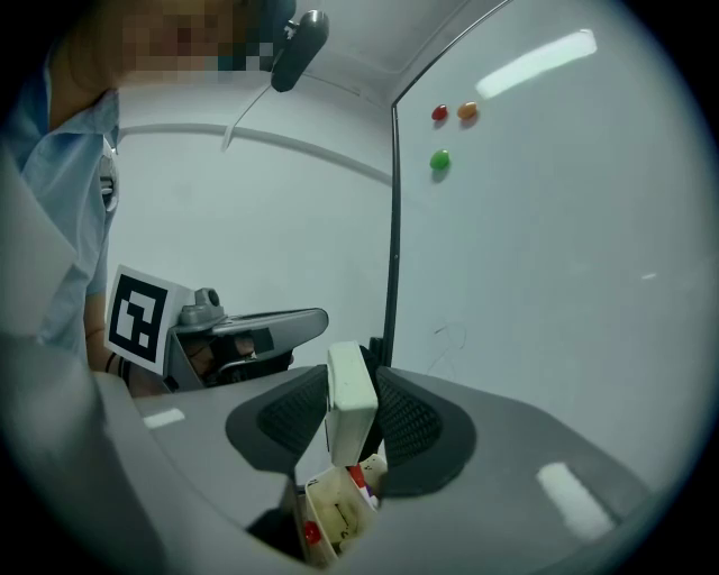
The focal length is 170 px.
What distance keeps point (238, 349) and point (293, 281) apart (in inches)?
26.95

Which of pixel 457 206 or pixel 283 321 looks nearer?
pixel 283 321

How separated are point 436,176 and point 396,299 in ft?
0.551

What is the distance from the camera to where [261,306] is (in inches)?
26.89

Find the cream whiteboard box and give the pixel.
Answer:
(329, 518)

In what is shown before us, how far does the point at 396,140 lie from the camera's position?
0.281 meters

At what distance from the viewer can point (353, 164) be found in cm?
97.7

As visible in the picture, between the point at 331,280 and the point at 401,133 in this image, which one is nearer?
the point at 401,133

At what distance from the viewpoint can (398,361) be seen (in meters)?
0.197

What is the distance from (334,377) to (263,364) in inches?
3.68

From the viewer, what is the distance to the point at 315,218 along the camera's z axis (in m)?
0.847

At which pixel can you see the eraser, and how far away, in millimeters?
(351, 393), 96 millimeters

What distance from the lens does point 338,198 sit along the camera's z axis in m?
0.924

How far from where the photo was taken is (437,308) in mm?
163

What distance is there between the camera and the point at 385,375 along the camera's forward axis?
3.79 inches

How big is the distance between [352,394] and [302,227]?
0.854 metres

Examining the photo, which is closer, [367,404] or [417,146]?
[367,404]

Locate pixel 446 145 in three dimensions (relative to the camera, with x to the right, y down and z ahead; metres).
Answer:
(0.113, -0.182, 0.168)

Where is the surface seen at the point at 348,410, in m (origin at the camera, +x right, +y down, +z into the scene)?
(-0.006, 0.075, 0.089)
